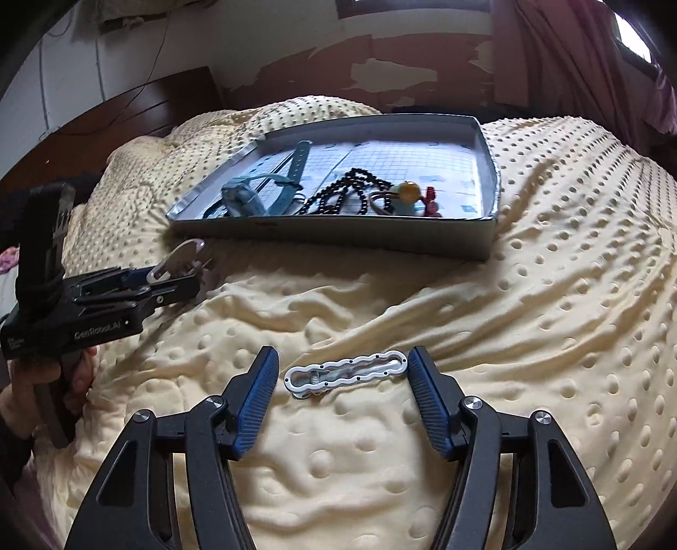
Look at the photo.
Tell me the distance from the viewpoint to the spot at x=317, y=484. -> around 79 millimeters
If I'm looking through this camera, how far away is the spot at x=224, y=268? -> around 203 millimeters
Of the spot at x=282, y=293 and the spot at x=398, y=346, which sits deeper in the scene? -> the spot at x=282, y=293
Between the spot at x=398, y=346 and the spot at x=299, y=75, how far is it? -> around 1363 millimeters
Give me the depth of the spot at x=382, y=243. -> around 169 millimeters
